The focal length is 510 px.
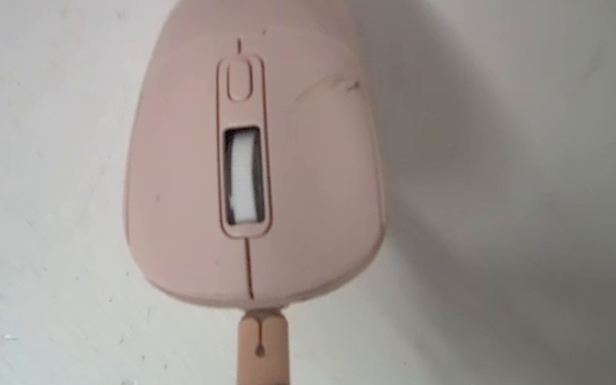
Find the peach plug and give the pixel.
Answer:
[262,347]

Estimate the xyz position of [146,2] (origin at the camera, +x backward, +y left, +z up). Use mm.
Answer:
(-173, 57, 62)

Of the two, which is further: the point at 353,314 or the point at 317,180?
the point at 353,314

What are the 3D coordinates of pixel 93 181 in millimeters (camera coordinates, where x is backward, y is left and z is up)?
(-166, 72, 4)

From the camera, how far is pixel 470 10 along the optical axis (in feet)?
0.60

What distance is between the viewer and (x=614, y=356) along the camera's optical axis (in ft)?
0.58

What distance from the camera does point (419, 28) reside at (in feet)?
0.59

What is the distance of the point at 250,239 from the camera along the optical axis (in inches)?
3.82

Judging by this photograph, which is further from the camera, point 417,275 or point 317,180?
point 417,275

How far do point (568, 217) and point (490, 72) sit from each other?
51mm

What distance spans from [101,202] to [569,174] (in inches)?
6.14

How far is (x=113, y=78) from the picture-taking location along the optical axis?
0.17m

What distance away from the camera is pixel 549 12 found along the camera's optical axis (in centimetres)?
18.6

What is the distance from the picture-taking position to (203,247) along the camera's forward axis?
0.10 meters

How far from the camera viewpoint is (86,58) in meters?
0.17

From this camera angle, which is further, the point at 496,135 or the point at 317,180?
the point at 496,135

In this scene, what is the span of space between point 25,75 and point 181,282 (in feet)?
0.37

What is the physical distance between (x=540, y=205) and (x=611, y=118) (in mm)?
39
